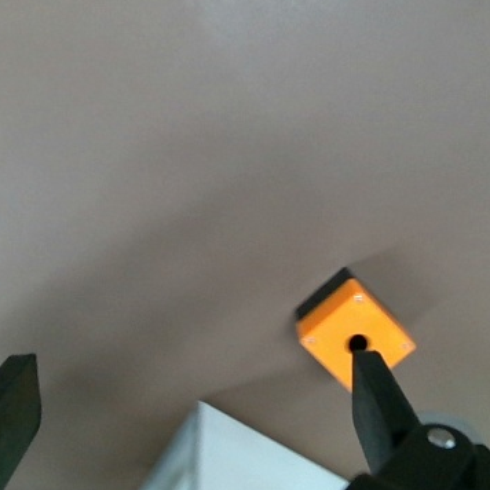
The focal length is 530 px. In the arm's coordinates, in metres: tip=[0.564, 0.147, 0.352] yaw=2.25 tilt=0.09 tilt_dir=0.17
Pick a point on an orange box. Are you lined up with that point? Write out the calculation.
Orange box: pixel (342, 318)
Going straight down, the gripper lands at: (231, 160)
Offset right in the image: about 0.101 m
Offset up in the image: about -0.133 m
Image right, in the arm's axes = (cos(yaw), sin(yaw)) = (cos(2.25), sin(2.25)) = (-0.628, 0.778)
Image up, in the arm's axes = (-sin(yaw), cos(yaw)) = (-0.778, -0.628)
Move = offset right * image right + offset up * image up = 0.101 * (-0.628, 0.778) + (-0.133) * (-0.778, -0.628) = (0.040, 0.162) m
Target = tip + move = (0.564, 0.147) + (0.040, 0.162) = (0.604, 0.309) m
Length of the move = sqrt(0.040^2 + 0.162^2) = 0.167 m
Lined up (within 0.02 m)? 0.167 >= 0.02, so no
